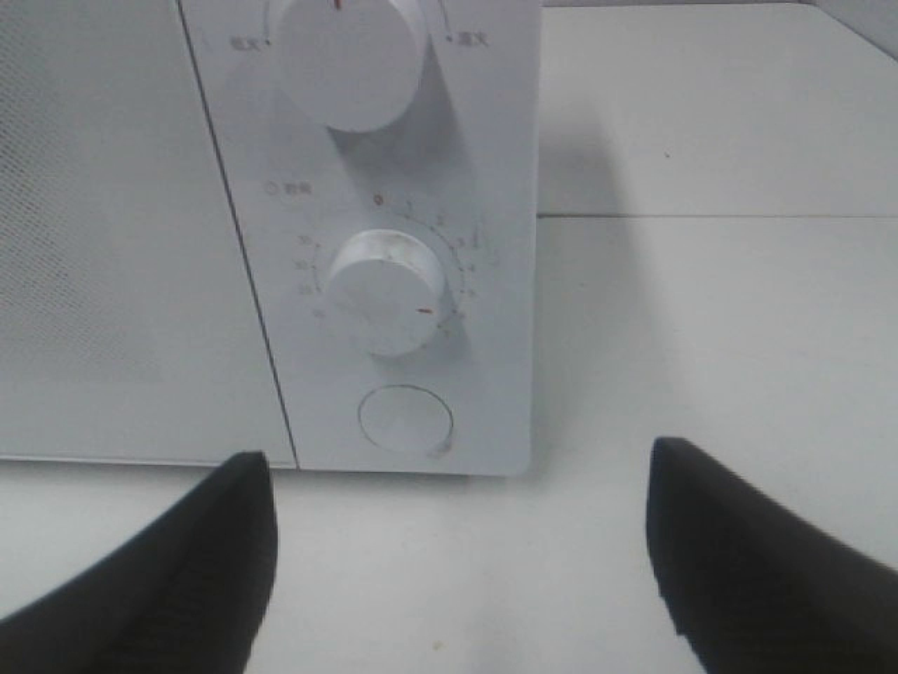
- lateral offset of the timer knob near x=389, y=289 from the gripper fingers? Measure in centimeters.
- left by 1.6 centimeters
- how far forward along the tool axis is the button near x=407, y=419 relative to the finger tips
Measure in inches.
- approx. 5.1 inches
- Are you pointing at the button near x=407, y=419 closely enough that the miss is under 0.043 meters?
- no
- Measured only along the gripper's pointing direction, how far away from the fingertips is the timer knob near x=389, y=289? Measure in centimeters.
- approx. 9.8 centimeters
